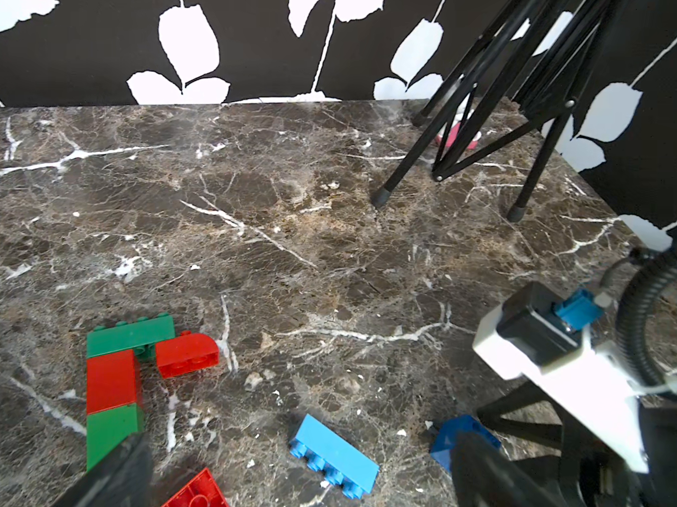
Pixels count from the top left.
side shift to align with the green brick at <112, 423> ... 13 cm left
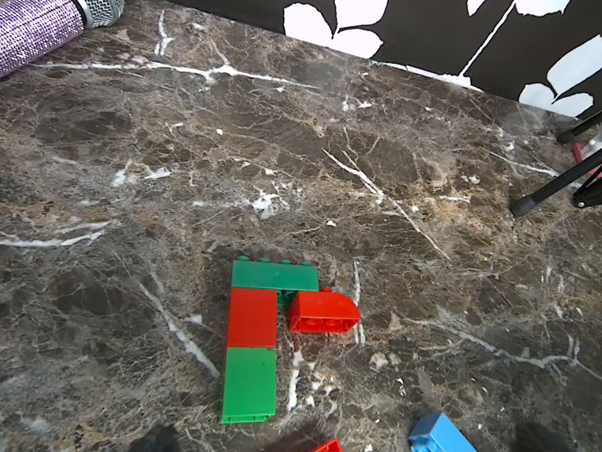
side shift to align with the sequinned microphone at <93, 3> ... 22 cm left
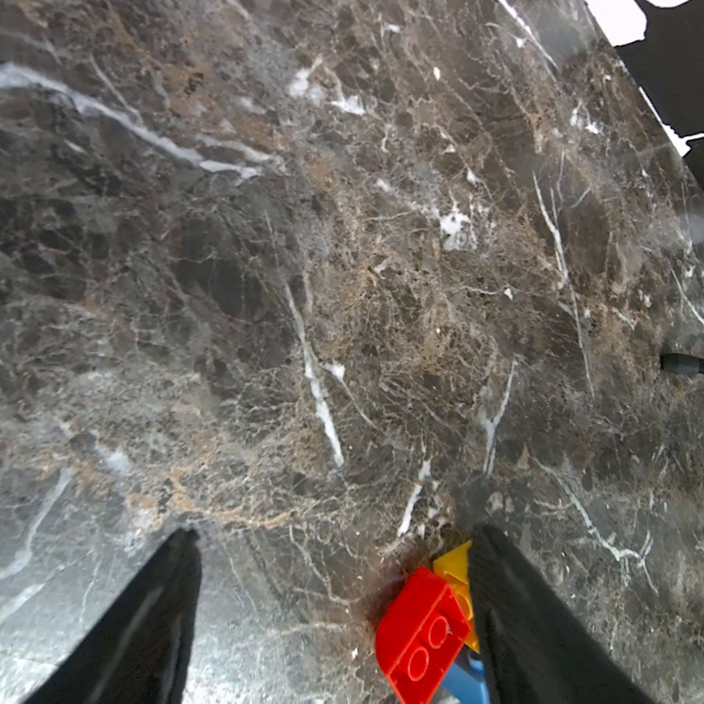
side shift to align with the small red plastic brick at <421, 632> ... 4 cm right
